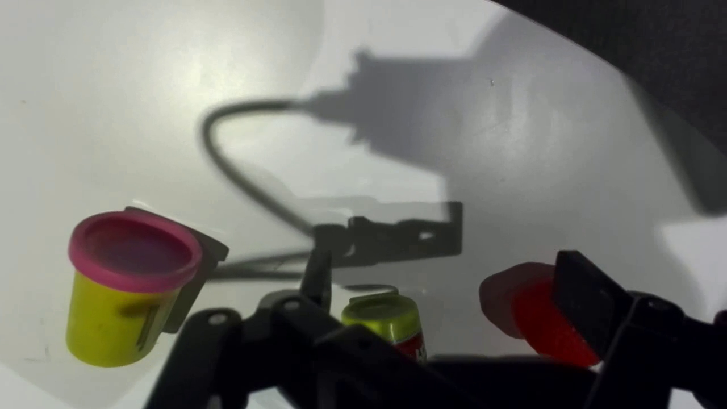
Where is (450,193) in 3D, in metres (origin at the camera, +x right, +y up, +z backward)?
(0.043, 0.007, -0.211)

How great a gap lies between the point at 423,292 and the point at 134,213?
0.149m

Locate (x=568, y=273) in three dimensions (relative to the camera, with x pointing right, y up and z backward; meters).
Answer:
(0.072, -0.024, -0.149)

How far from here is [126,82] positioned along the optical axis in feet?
0.618

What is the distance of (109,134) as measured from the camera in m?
0.193

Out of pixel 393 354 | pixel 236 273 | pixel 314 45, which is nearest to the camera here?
pixel 393 354

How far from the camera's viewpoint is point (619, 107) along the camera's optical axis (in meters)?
0.207

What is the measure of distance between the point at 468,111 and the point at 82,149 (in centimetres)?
18.3

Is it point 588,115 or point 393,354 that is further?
point 588,115

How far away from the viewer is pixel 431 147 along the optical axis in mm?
205

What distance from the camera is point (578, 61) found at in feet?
0.656

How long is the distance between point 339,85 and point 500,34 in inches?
3.09

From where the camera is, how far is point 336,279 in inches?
8.58

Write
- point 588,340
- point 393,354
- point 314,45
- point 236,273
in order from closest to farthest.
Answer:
point 393,354
point 588,340
point 314,45
point 236,273

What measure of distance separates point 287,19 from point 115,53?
78 millimetres

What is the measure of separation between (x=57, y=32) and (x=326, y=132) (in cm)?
12.3

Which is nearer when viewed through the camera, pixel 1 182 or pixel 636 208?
pixel 1 182

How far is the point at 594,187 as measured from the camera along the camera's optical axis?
21.6 cm

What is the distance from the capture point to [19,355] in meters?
0.216

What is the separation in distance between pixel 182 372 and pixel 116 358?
119 mm

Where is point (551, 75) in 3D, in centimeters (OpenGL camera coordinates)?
(8.9, 6.3, -20.1)

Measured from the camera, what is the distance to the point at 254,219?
207 millimetres

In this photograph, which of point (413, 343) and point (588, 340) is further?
point (413, 343)
